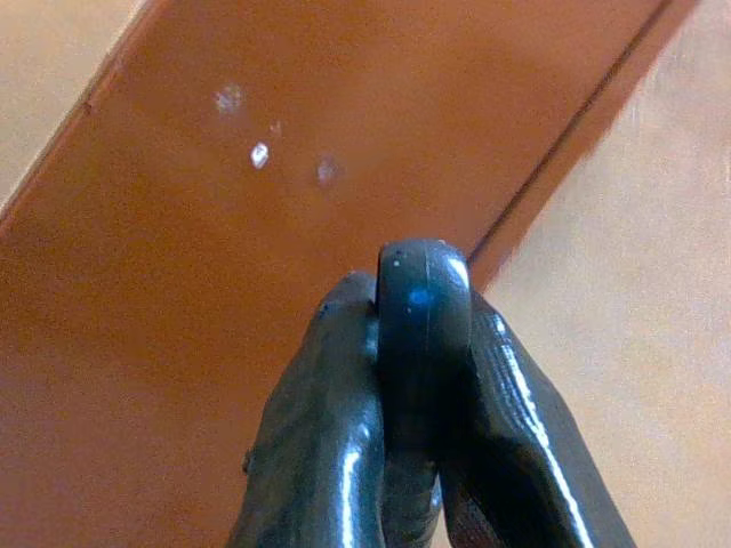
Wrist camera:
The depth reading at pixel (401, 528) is 8.1 centimetres.
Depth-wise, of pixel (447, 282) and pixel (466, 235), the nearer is pixel (447, 282).
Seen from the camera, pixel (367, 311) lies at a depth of 7.2 centimetres.
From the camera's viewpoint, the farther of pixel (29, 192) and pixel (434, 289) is pixel (29, 192).
